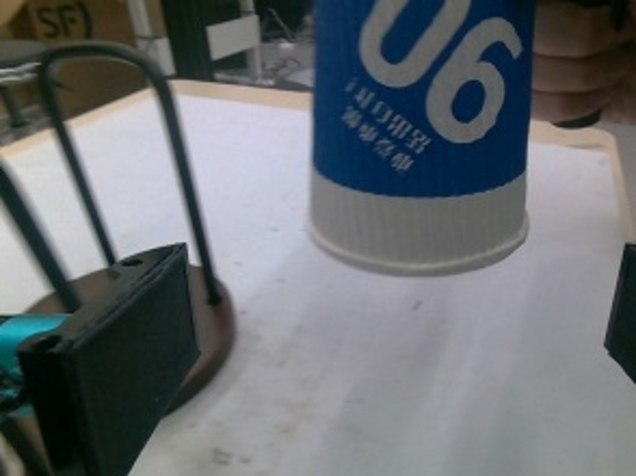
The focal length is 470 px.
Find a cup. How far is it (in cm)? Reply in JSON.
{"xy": [420, 59], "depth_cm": 11.5}
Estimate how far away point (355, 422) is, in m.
0.197
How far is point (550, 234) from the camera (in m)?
0.317
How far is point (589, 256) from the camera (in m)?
0.296
